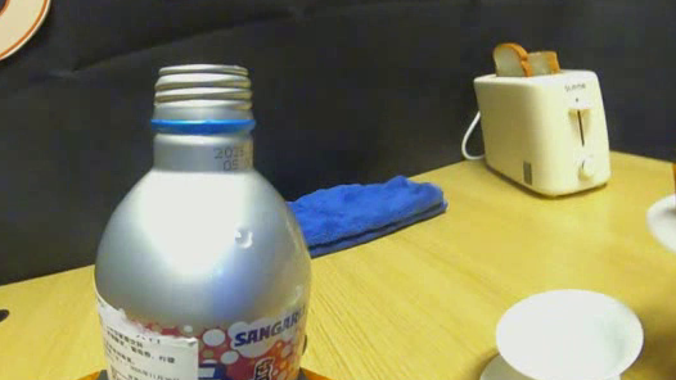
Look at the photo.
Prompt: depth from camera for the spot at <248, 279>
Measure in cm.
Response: 8.7cm

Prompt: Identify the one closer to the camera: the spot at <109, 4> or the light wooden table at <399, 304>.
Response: the light wooden table at <399, 304>

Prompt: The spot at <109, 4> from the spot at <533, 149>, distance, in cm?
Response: 54.0cm

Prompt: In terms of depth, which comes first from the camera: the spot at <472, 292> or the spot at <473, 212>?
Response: the spot at <472, 292>

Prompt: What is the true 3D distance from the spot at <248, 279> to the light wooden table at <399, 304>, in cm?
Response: 23.7cm

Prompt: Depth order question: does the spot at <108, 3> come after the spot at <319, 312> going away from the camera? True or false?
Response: true

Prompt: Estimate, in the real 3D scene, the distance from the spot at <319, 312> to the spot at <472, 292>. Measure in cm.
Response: 12.3cm

